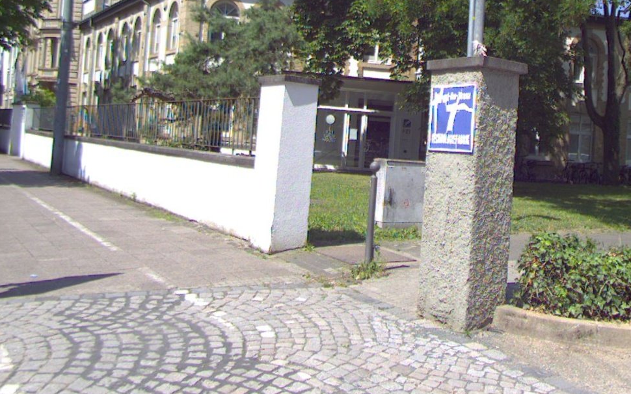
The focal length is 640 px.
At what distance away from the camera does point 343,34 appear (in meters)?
22.6

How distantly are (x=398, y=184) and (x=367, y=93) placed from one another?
20718 mm

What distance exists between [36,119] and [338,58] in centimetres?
1014

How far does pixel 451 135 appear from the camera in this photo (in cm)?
469

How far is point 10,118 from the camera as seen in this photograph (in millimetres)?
25299

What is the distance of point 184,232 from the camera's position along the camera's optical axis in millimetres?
8310

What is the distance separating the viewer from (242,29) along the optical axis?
68.4 ft

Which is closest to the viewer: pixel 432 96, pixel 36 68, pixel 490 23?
pixel 432 96

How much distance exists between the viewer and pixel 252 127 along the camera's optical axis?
754 cm

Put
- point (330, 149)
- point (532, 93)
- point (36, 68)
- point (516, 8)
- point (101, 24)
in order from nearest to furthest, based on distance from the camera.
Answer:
point (516, 8) < point (532, 93) < point (330, 149) < point (101, 24) < point (36, 68)

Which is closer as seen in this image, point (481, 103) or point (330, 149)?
point (481, 103)

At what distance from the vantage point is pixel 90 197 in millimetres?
11454

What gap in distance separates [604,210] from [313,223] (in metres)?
6.63

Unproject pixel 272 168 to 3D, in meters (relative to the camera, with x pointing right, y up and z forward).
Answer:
(-0.46, 0.31, 7.18)

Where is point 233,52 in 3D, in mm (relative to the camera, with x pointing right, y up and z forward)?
(-2707, 4658, 21425)

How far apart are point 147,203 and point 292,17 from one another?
13583mm

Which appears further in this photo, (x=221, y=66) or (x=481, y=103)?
(x=221, y=66)

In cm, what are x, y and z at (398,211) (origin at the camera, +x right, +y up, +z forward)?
(117, -20, 894)

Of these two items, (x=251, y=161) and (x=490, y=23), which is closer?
(x=251, y=161)

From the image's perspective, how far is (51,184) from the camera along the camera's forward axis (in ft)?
44.2

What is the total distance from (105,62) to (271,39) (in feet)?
69.7

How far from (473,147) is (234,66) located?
1602cm

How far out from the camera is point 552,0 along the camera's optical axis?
10.3 m
